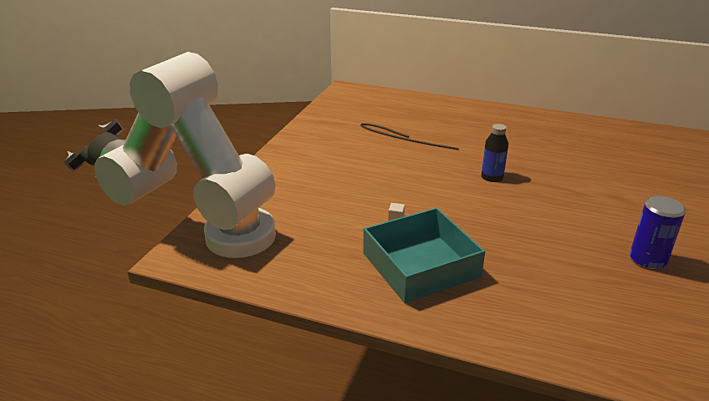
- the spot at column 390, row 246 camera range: 115 cm
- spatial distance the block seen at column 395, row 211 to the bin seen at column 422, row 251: 11 cm
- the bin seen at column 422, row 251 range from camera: 114 cm
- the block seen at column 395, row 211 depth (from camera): 121 cm
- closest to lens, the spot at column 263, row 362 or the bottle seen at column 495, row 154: the bottle seen at column 495, row 154
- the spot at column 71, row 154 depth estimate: 125 cm
